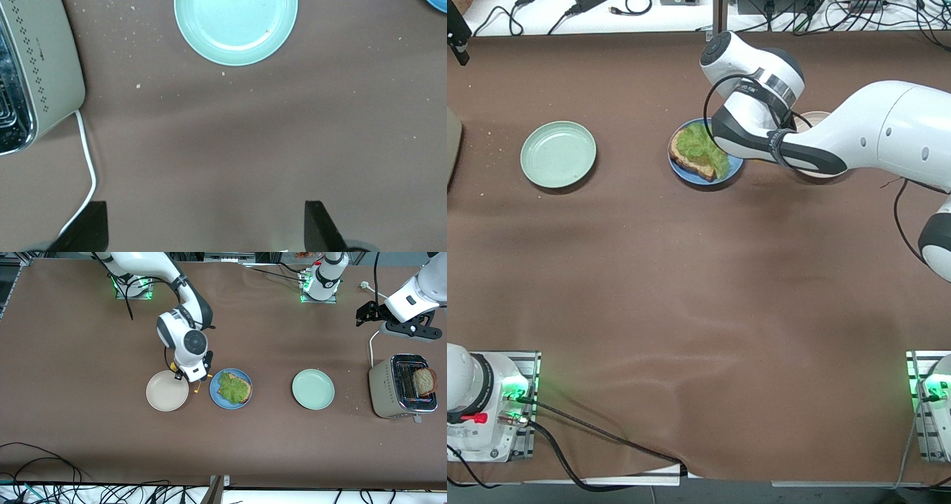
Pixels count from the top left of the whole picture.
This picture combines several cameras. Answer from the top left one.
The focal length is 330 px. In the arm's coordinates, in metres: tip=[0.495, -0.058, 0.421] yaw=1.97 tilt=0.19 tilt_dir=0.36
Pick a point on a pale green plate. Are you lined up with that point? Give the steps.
Pale green plate: at (237, 2)
Spot straight below the gripper: (223, 51)
Offset right in the picture: about 0.024 m
Offset up in the picture: about 0.079 m
Picture right, in the arm's axes = (cos(yaw), sin(yaw)) = (cos(1.97), sin(1.97)) = (-0.389, 0.921)
Picture up, in the arm's axes = (-sin(yaw), cos(yaw)) = (-0.921, -0.389)
Move = offset right * picture right + offset up * picture up = 0.024 * (-0.389, 0.921) + 0.079 * (-0.921, -0.389) = (-0.082, -0.009) m
New position = tip + move = (0.495, -0.058) + (-0.082, -0.009) = (0.413, -0.067) m
Length of the move = sqrt((-0.082)^2 + (-0.009)^2) = 0.082 m
Lined up (within 0.02 m)? 0.082 >= 0.02, so no
